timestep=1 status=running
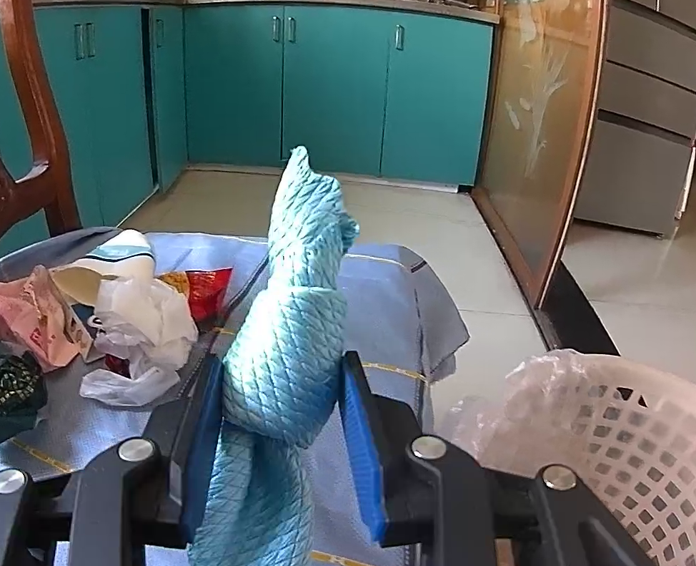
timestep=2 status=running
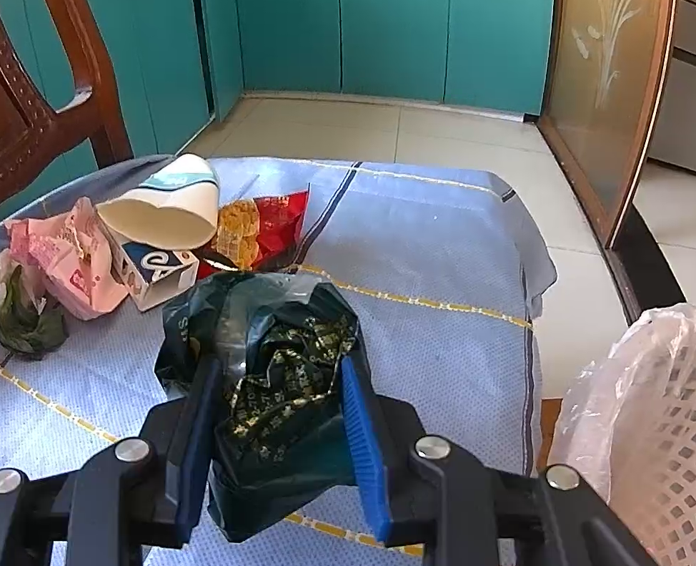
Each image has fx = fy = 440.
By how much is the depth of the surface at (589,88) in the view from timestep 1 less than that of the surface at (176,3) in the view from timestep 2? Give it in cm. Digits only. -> 20.3
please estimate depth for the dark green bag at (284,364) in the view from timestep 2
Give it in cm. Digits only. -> 11.5
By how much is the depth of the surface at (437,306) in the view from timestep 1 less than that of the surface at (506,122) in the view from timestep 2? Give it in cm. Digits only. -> 112.0
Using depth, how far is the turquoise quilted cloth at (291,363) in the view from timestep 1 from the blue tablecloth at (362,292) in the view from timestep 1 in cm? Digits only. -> 29.8
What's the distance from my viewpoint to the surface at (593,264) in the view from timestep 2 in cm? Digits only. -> 100.2
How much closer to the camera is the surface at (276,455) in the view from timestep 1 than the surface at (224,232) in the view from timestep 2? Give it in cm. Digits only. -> 18.8
